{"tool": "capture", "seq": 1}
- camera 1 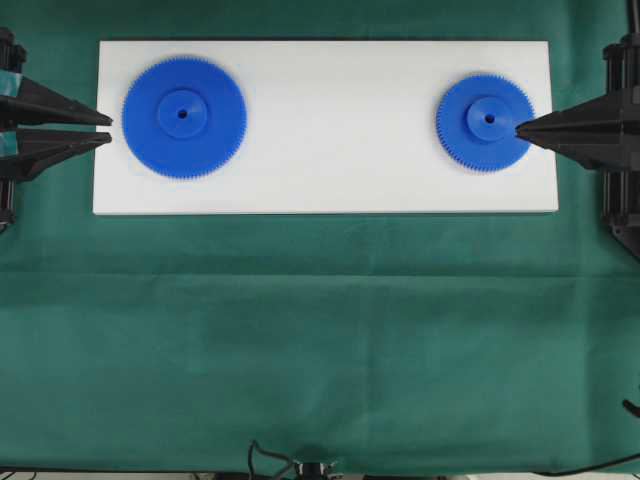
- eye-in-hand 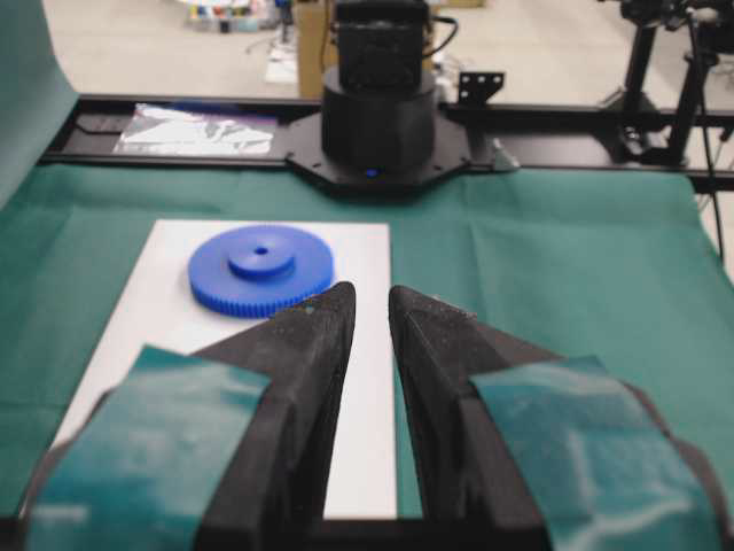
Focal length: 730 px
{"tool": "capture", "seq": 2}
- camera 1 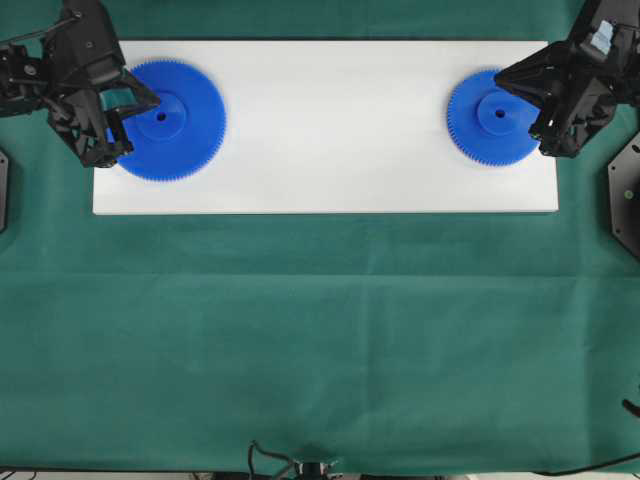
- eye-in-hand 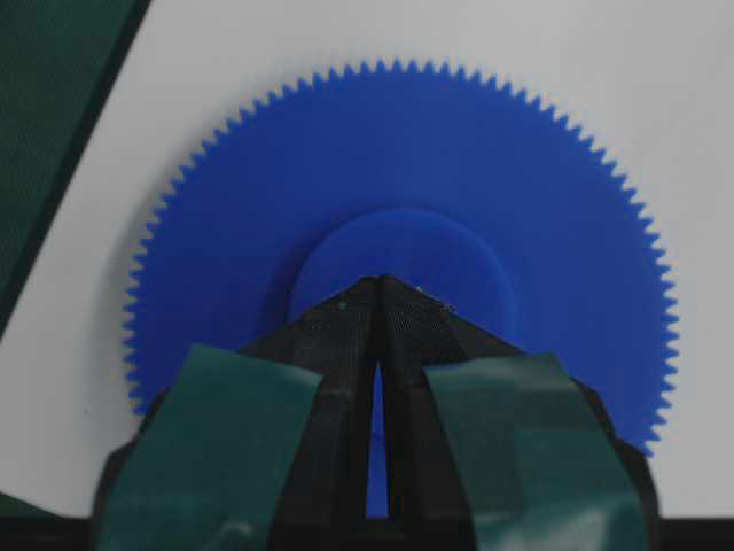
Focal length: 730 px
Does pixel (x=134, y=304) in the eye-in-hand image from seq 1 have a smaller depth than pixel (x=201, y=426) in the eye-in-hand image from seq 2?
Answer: no
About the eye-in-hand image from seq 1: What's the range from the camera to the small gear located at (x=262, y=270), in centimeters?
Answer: around 55.6cm
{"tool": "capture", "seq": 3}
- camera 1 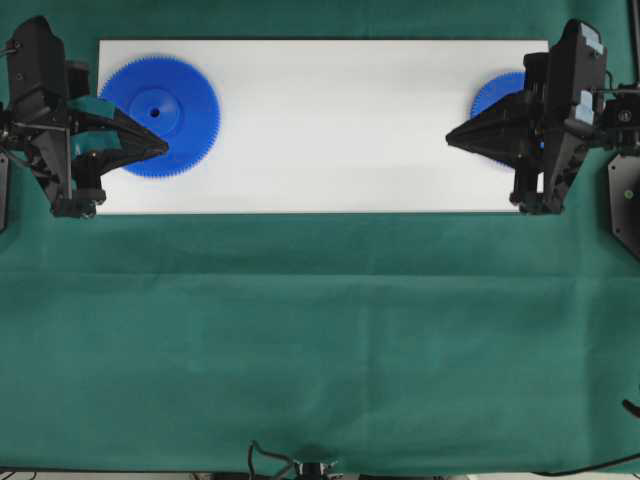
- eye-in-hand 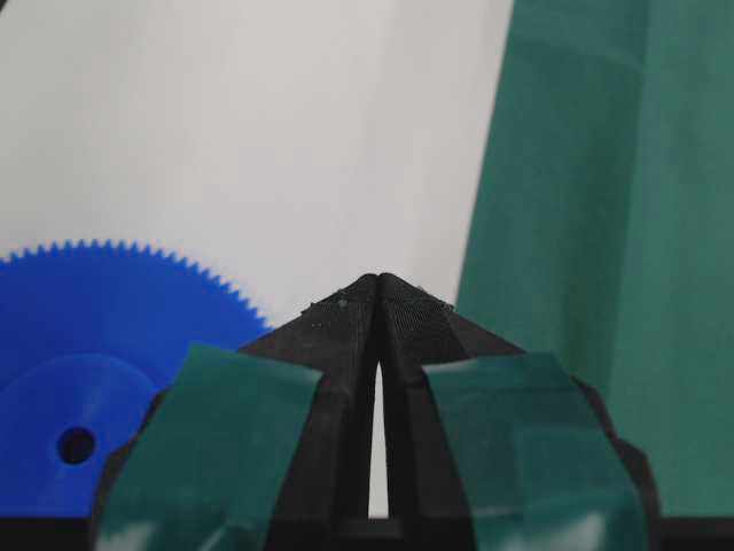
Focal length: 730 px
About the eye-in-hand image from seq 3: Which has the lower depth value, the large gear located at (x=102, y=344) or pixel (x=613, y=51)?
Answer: the large gear located at (x=102, y=344)
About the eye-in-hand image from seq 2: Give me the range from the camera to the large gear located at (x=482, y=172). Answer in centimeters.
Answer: around 18.5cm
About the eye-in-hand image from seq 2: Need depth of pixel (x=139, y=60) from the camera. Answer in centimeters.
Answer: around 21.1cm
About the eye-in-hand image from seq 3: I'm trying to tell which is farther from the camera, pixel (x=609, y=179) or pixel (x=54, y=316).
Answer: pixel (x=609, y=179)
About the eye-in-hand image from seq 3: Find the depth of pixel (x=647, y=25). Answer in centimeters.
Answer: around 36.3cm
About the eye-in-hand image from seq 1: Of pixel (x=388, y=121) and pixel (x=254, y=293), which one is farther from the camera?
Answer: pixel (x=388, y=121)
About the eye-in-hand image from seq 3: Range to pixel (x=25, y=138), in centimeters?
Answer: around 27.4cm
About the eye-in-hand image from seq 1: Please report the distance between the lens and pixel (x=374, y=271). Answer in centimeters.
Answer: around 60.5cm
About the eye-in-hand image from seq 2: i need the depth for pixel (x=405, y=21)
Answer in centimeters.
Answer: around 21.4cm
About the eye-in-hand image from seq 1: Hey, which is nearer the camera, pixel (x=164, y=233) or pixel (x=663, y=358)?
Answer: pixel (x=663, y=358)
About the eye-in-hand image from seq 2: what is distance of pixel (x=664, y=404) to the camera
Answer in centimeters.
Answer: around 17.4cm
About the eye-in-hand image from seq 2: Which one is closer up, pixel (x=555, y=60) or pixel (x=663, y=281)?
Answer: pixel (x=663, y=281)
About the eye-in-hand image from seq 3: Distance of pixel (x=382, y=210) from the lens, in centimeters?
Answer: around 29.3cm
